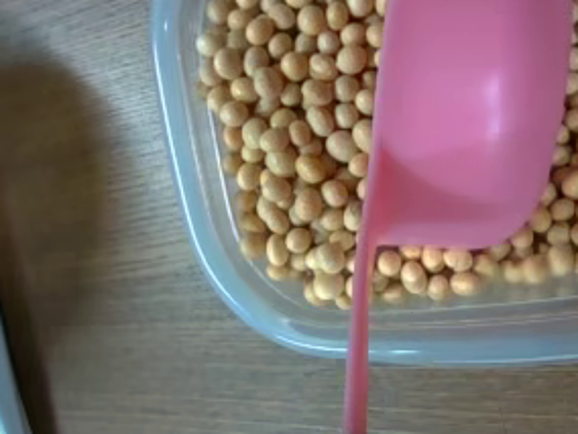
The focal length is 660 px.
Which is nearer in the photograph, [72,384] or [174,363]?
[174,363]

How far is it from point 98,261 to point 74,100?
2.62 inches

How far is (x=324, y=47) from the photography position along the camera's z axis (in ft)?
0.505

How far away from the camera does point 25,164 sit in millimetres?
298

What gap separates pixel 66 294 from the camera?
0.971ft

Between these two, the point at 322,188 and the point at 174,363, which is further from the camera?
the point at 174,363

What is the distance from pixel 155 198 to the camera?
266 millimetres

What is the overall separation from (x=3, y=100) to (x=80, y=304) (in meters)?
0.094

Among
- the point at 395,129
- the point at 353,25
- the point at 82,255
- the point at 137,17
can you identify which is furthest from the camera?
the point at 82,255

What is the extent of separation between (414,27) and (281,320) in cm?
7.7

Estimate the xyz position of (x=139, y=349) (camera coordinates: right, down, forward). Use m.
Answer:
(-0.061, 0.055, 0.280)

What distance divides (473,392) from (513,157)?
0.120 m

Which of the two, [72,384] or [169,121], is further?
[72,384]

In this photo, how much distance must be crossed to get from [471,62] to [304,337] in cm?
7.6

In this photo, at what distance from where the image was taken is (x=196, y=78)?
0.164 metres

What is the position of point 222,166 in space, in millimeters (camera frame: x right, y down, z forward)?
(-15, -12, 164)

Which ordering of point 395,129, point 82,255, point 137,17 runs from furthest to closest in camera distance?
point 82,255
point 137,17
point 395,129

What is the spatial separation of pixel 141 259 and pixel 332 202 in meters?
0.139

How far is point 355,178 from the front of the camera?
154mm

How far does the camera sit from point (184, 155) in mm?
166

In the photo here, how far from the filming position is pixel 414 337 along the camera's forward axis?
141 millimetres

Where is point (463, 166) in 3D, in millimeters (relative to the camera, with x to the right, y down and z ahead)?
(31, -9, 115)

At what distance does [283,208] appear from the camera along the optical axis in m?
0.160
